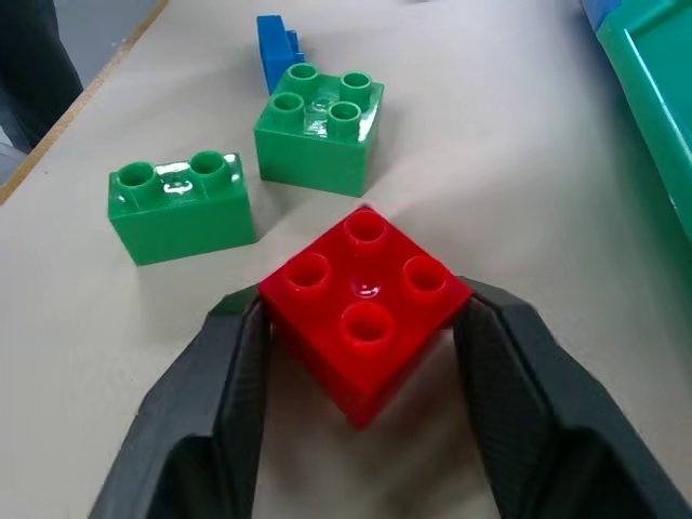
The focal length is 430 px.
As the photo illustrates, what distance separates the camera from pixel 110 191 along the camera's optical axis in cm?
10.1

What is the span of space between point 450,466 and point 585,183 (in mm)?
96

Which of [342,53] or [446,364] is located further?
[342,53]

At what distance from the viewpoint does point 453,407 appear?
0.300ft

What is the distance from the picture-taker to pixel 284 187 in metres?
0.130

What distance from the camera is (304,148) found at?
11.9cm

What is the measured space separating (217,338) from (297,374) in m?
0.030

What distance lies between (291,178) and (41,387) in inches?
3.19

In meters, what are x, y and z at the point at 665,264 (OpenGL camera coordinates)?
(0.087, -0.002, -0.113)

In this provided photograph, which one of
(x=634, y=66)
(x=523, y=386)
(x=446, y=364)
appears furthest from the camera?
(x=634, y=66)

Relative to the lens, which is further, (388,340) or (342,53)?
(342,53)

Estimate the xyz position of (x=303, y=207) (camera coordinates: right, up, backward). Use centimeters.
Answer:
(-1.1, 1.5, -12.5)

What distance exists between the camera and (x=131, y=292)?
107mm

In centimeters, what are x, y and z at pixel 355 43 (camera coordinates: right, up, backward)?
(0.6, 8.9, -17.8)

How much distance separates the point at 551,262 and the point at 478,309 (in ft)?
0.147

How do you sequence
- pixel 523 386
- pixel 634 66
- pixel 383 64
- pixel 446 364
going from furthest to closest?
pixel 383 64 > pixel 634 66 > pixel 446 364 > pixel 523 386

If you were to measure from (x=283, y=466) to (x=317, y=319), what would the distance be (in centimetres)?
3.1

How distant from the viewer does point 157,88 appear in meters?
0.158

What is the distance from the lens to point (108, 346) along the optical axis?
98 millimetres

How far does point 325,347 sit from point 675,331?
8.7 cm

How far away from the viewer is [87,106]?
0.485ft

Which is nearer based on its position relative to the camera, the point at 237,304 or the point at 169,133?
the point at 237,304

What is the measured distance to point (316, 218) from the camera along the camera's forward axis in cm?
12.3
